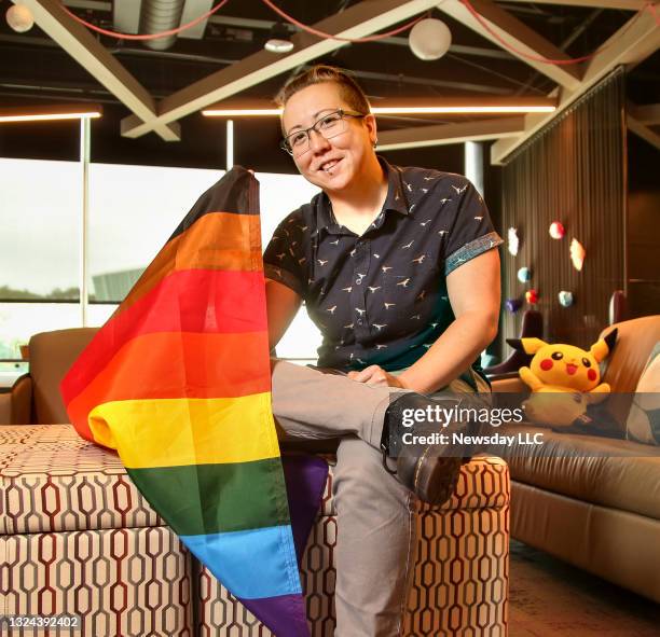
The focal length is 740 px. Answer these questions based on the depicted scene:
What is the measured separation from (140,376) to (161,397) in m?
0.06

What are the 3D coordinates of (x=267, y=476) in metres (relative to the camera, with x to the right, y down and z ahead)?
(-0.11, 0.29, 1.34)

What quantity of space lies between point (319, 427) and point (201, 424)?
0.23 metres

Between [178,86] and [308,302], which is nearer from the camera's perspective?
[308,302]

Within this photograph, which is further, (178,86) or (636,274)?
(178,86)

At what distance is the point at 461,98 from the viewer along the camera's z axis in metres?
6.55

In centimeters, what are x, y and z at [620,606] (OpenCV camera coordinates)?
(85, 84, 216)

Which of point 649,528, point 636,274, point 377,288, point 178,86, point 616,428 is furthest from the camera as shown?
point 178,86

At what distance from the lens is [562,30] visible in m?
7.34

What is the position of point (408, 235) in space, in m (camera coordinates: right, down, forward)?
(0.18, -0.19, 1.70)

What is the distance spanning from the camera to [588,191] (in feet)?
22.4

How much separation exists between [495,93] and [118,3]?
4.56 metres

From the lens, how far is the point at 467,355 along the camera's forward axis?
5.11ft

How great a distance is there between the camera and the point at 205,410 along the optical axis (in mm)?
1415

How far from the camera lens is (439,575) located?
4.84 ft

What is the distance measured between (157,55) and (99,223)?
2.10 m

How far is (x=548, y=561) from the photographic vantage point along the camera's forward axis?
8.95ft

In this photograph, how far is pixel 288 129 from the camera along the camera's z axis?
181 cm

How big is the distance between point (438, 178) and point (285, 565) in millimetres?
948

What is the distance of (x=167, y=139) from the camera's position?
8461mm

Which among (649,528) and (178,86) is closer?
(649,528)

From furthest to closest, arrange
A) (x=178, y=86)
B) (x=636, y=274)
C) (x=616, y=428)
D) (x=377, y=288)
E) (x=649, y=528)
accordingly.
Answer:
(x=178, y=86)
(x=636, y=274)
(x=616, y=428)
(x=649, y=528)
(x=377, y=288)

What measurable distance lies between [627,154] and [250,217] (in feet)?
18.4
